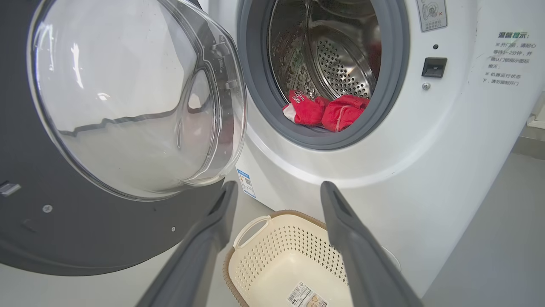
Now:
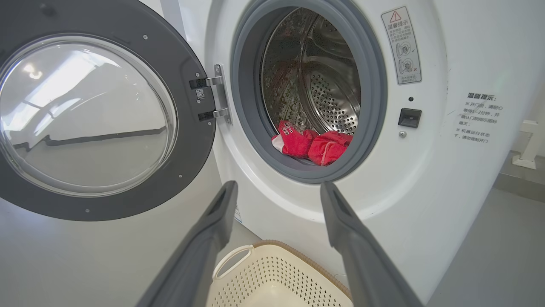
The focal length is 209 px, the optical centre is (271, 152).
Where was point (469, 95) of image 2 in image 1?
[500, 35]
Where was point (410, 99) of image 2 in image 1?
[435, 46]
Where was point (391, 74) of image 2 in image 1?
[414, 21]
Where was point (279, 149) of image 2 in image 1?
[291, 118]
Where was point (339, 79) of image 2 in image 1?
[349, 43]
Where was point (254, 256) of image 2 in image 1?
[272, 226]
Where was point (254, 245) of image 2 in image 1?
[272, 216]
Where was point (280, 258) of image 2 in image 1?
[297, 227]
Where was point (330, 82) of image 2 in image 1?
[338, 47]
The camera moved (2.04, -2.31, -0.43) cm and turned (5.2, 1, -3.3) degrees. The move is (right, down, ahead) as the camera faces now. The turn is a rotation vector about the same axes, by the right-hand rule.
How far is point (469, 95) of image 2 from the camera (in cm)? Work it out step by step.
Match in image 1: (500, 35)
Lens distortion: too large to triangulate
Estimated depth: about 18.7 cm
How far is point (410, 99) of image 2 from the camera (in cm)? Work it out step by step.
Match in image 1: (435, 46)
Lens distortion: too large to triangulate
Estimated depth: about 24.0 cm
